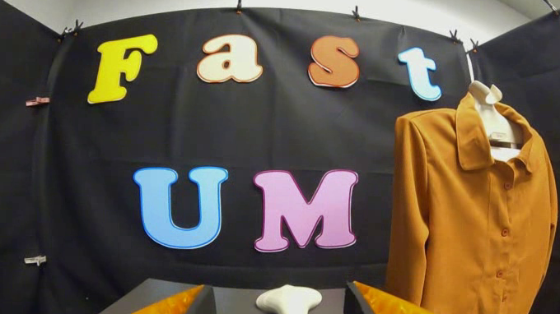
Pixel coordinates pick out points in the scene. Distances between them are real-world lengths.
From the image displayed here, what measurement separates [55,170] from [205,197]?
27.34 inches

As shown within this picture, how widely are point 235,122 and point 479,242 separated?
0.83 metres

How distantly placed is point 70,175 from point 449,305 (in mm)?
1282

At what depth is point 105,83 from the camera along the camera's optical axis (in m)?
0.90

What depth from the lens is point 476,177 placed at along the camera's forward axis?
38.5cm

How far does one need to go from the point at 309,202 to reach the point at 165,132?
0.59 m

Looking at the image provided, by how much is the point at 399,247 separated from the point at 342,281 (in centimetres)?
58.4

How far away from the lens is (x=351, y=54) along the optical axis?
1.01 m

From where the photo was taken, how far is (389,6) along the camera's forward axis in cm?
108.1

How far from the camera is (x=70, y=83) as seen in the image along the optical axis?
0.87 m

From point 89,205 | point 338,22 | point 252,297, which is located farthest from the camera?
point 338,22

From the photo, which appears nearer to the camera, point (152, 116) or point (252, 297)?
point (252, 297)

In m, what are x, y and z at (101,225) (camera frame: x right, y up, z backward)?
(-0.697, -0.293, -0.852)

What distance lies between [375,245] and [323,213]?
0.26 meters

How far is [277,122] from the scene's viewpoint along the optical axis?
95.2 centimetres

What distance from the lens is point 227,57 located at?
961 mm

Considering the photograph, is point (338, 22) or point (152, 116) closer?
point (152, 116)

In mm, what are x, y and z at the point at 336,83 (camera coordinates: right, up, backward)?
(216, 328, -991)

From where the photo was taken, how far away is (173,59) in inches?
36.89

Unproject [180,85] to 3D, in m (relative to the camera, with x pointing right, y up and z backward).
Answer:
(-0.368, 0.313, -0.928)

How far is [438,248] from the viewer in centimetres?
36.6

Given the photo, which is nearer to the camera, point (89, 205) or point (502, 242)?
point (502, 242)

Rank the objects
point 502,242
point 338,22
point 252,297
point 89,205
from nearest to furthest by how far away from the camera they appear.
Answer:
point 502,242, point 252,297, point 89,205, point 338,22
